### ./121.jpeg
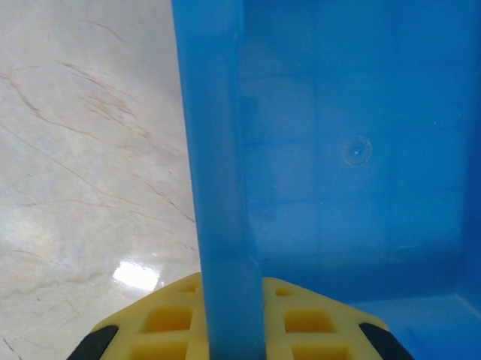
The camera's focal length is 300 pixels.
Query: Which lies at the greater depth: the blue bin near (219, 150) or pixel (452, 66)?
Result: Pixel (452, 66).
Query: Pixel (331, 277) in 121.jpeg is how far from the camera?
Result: 173 mm.
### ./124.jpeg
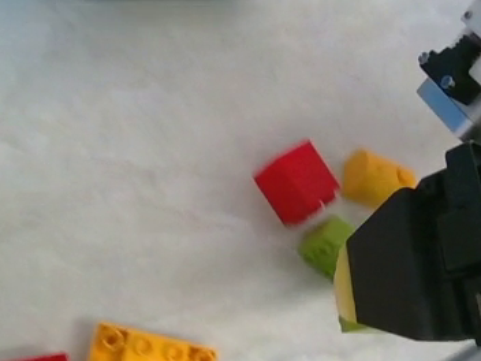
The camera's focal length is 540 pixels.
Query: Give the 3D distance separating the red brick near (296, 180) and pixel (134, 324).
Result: 127 mm.
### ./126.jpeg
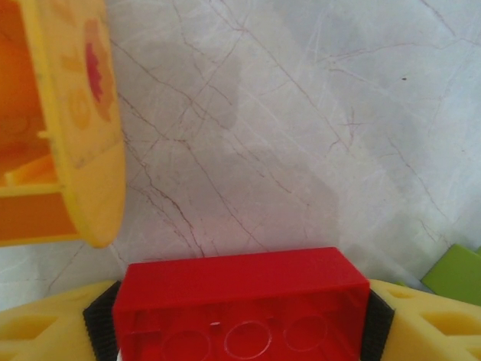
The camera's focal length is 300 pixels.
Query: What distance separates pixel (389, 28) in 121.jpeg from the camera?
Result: 148 mm.
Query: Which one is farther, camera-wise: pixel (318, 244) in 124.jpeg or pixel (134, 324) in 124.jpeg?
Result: Pixel (318, 244) in 124.jpeg.
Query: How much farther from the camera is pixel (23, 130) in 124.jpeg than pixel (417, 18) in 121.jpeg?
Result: 149 mm.
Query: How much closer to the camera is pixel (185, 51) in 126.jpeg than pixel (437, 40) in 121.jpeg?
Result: 74 mm.
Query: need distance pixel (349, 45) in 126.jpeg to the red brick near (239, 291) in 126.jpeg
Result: 72 mm.
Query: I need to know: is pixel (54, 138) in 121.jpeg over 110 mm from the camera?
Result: Yes.
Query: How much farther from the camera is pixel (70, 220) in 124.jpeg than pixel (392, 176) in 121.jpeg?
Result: 124 mm.
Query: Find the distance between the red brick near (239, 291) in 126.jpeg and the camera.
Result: 75 mm.
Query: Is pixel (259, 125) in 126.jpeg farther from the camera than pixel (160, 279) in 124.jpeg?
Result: No.
